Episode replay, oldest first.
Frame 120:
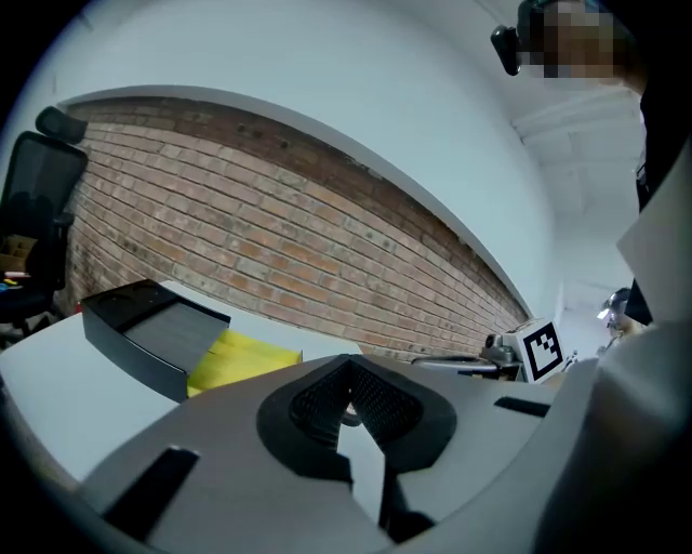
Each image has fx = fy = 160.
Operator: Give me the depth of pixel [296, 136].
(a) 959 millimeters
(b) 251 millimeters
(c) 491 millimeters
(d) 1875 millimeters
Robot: (c) 491 millimeters
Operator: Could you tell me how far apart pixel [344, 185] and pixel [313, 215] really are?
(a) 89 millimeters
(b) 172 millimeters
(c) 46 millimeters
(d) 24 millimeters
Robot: (b) 172 millimeters
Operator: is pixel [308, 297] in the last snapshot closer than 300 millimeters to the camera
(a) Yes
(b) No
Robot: (b) No
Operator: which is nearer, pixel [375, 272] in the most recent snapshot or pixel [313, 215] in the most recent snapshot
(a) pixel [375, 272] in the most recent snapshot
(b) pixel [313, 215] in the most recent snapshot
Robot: (b) pixel [313, 215] in the most recent snapshot
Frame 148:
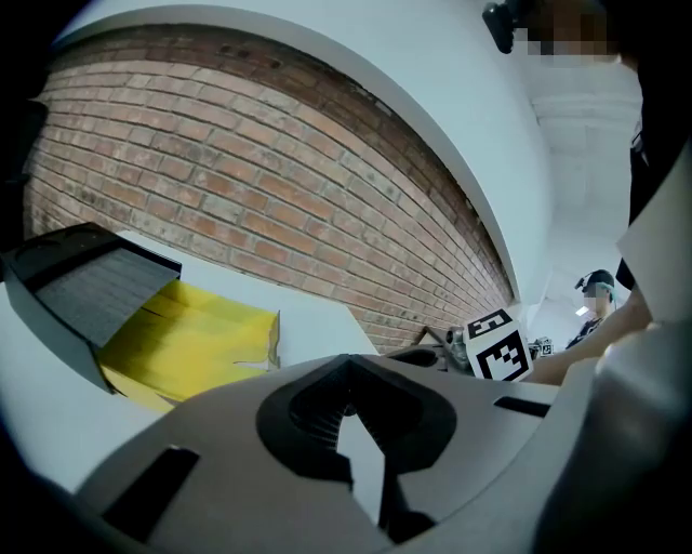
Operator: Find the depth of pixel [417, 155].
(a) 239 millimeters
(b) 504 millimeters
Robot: (b) 504 millimeters
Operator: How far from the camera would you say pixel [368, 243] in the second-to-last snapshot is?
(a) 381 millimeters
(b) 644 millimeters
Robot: (b) 644 millimeters
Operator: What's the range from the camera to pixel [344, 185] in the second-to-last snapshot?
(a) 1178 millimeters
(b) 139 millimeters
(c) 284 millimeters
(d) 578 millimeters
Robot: (d) 578 millimeters
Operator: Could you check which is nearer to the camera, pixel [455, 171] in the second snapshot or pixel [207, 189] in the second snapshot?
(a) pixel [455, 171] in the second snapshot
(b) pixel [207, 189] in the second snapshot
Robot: (b) pixel [207, 189] in the second snapshot
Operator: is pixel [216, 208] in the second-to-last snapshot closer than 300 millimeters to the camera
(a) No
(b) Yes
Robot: (a) No
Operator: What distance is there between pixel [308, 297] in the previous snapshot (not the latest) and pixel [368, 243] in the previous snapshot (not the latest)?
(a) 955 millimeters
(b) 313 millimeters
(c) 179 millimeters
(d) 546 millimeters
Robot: (b) 313 millimeters
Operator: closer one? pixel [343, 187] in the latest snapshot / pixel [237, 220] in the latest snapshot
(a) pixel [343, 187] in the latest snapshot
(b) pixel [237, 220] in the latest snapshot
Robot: (b) pixel [237, 220] in the latest snapshot
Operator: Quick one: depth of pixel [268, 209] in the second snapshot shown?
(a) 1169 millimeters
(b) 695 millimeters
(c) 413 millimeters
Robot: (c) 413 millimeters
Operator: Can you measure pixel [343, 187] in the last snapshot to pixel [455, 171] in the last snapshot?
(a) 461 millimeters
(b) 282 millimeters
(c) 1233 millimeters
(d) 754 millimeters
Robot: (a) 461 millimeters
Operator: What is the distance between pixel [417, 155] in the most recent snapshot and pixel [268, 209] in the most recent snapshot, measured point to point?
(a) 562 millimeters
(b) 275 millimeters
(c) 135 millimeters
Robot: (a) 562 millimeters
